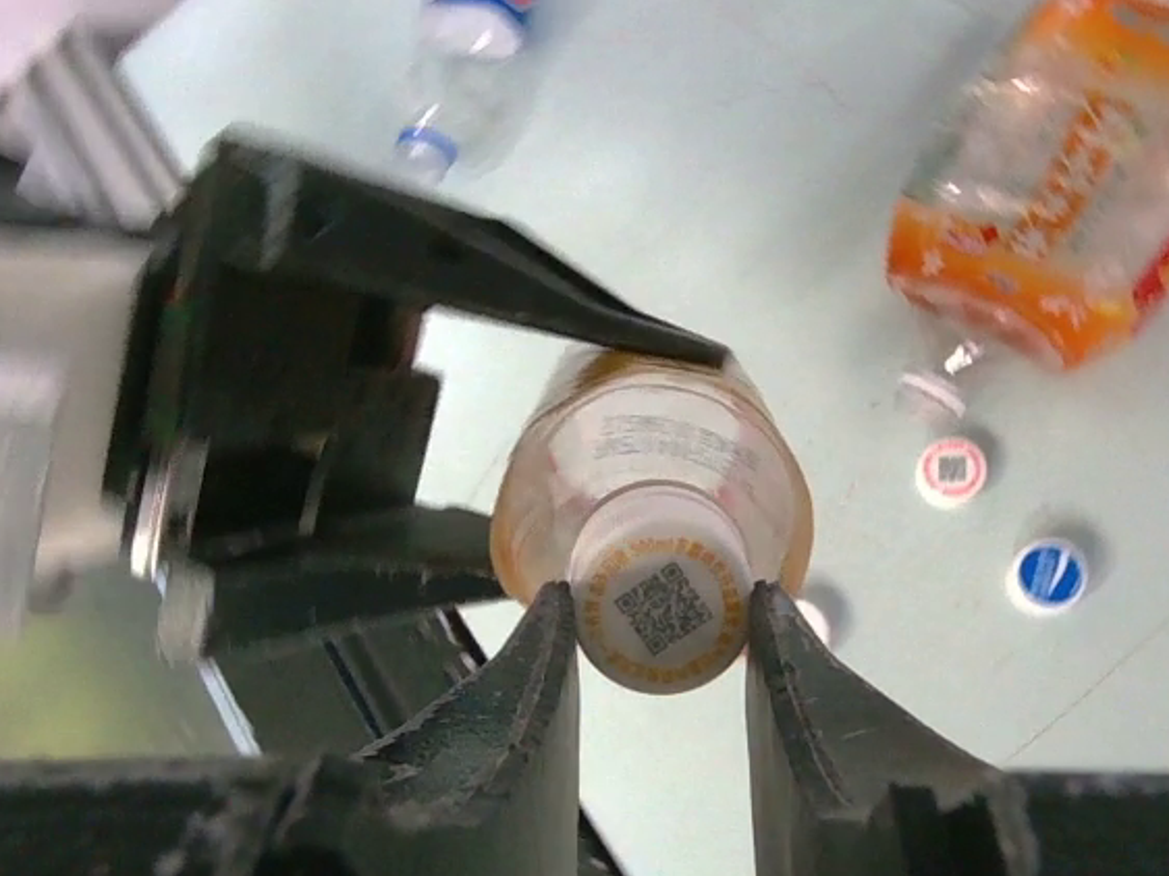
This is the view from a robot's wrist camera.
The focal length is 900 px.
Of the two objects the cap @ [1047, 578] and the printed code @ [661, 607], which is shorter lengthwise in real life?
printed code
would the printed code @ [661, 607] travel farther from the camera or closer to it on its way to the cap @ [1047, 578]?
farther
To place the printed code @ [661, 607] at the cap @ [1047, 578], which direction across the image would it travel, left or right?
right
